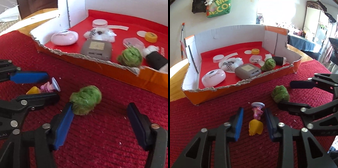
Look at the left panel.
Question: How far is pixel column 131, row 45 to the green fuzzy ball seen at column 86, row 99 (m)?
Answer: Approximately 0.136 meters.

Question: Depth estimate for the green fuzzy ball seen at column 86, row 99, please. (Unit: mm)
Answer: Approximately 107 millimeters.

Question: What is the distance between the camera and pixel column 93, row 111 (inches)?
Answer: Approximately 5.0 inches.

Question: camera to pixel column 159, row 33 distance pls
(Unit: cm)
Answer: Approximately 21.3 centimeters.

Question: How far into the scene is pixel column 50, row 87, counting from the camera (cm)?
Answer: Approximately 14.4 centimeters.

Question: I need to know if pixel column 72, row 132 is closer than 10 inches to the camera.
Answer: Yes.

